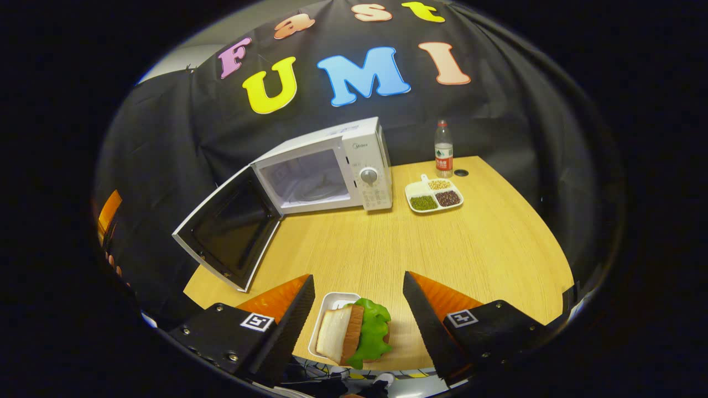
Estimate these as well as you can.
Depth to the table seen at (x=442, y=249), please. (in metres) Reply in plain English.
I'd estimate 0.325 m.
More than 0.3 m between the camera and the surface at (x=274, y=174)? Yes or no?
Yes
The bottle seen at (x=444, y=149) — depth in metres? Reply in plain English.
Close to 0.497 m.
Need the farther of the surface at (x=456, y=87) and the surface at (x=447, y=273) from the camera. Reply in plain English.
Probably the surface at (x=456, y=87).
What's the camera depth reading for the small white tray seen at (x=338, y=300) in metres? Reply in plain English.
0.270 m, roughly.
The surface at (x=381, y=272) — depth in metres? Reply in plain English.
Depth: 0.318 m.
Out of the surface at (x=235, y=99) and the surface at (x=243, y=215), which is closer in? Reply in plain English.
The surface at (x=243, y=215) is closer.
